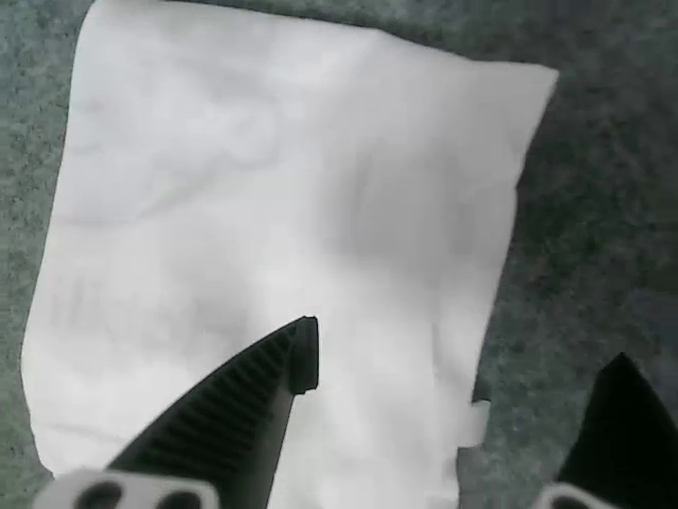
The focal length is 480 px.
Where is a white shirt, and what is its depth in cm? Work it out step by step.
Location: (275, 224)
Edges: (50, 223), (492, 303)
Size in the image = √((492 - 50)² + (303 - 223)²) = 449 px
Actual size ≈ 17.5 cm
Depth = focal length · actual size / size in the image = 480 · 17.5 / 449 = 18.7 cm
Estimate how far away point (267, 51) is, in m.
0.170
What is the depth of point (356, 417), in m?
0.163
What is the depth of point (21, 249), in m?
0.202
